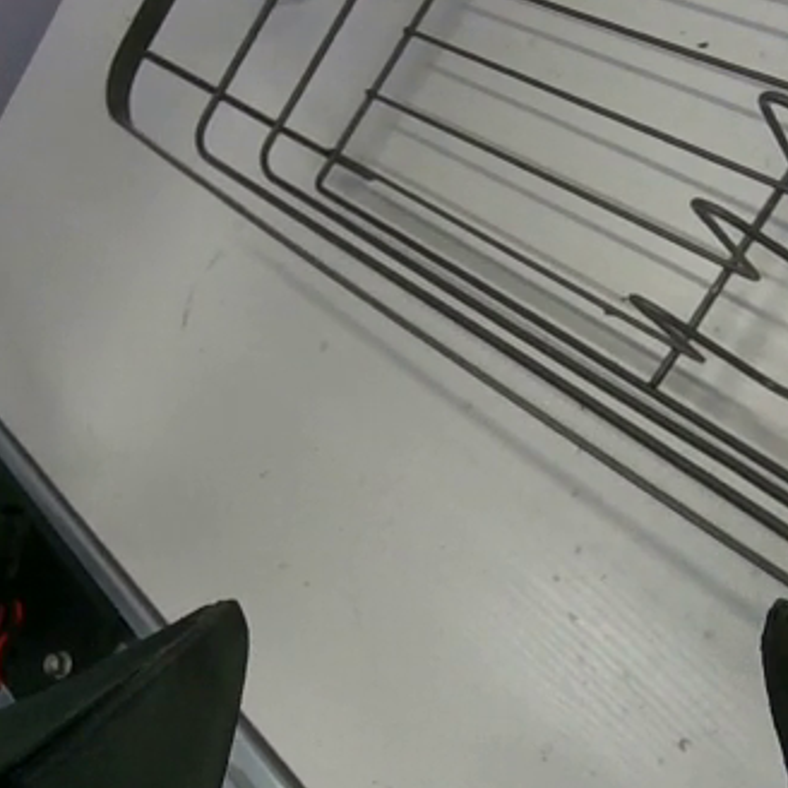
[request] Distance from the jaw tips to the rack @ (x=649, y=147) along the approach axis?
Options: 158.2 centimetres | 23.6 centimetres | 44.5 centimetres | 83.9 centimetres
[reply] 23.6 centimetres
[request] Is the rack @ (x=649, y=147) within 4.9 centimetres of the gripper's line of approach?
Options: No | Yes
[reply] No
